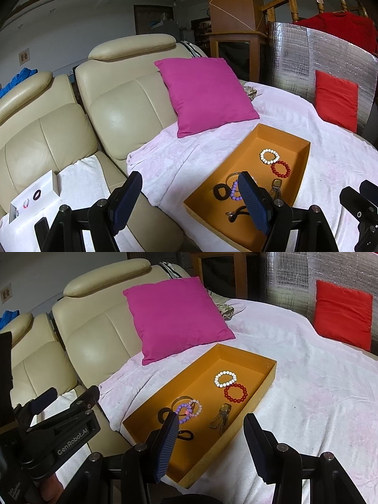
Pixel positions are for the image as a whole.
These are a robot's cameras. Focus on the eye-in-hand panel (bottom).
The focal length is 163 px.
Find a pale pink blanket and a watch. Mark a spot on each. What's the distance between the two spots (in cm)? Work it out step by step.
Pale pink blanket: pixel (326, 398), depth ≈ 35.4 cm
Watch: pixel (222, 417), depth ≈ 36.3 cm
Offset in the image plane ≈ 28.9 cm
Depth offset = 36.3 − 35.4 = 0.9 cm
Total distance = √(offset in the image plane² + depth offset²) = √(28.9² + 0.9²) = 28.9 cm
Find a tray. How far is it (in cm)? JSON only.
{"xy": [231, 433], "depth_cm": 30.2}
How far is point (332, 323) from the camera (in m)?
0.685
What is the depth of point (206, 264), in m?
0.989
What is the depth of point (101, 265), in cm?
266.4
